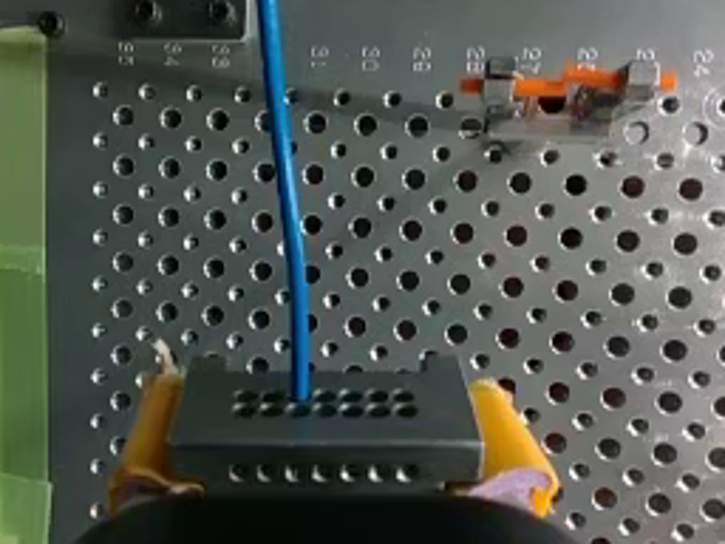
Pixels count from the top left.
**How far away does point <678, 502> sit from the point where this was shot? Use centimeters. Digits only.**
33.5

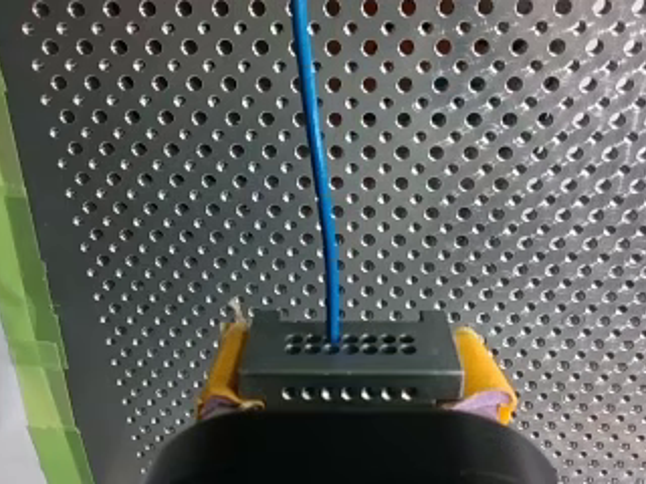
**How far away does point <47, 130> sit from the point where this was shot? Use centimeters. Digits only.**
37.8

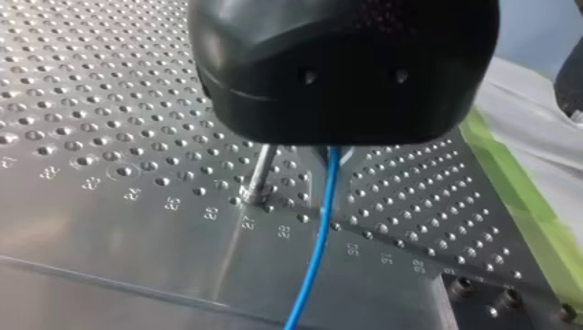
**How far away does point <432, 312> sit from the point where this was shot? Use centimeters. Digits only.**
21.2

